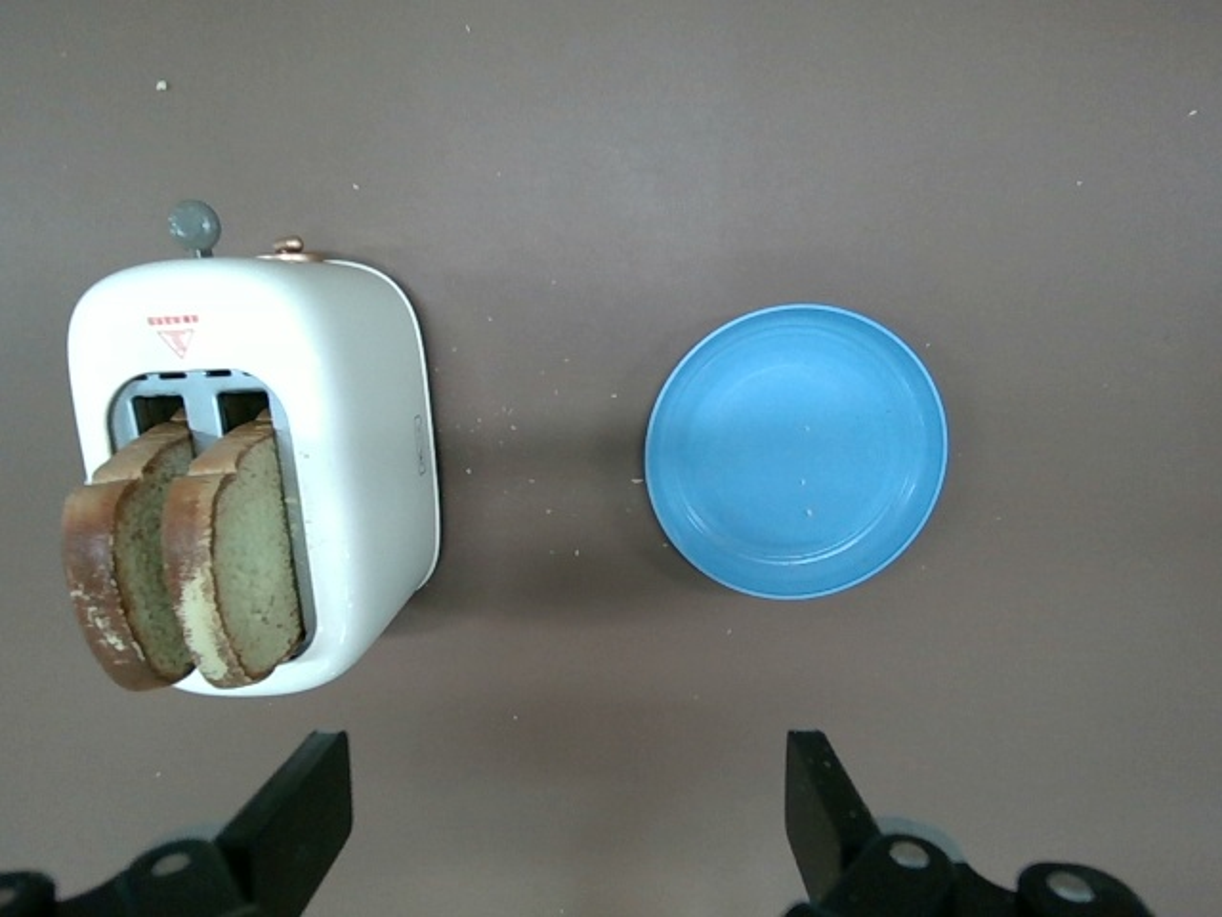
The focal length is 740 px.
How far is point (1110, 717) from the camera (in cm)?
54.8
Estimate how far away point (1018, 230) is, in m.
0.471
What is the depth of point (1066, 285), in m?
0.478
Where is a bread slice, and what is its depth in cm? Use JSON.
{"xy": [111, 514], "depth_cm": 29.3}
